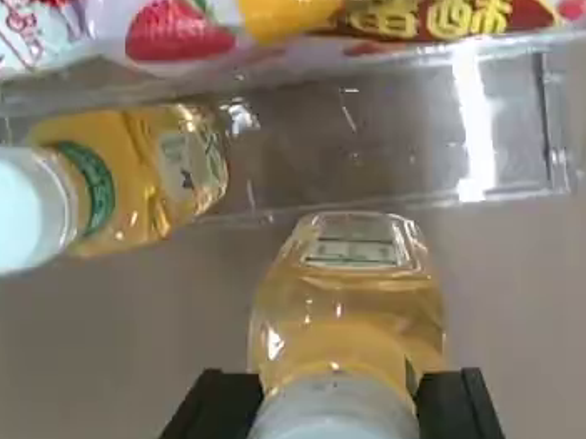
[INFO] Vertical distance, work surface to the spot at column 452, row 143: 0.0cm
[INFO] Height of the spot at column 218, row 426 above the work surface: 24.8cm
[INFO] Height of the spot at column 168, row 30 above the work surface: 17.7cm
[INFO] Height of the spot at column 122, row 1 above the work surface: 18.0cm
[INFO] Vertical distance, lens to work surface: 35.6cm
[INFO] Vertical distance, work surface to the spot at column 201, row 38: 17.3cm
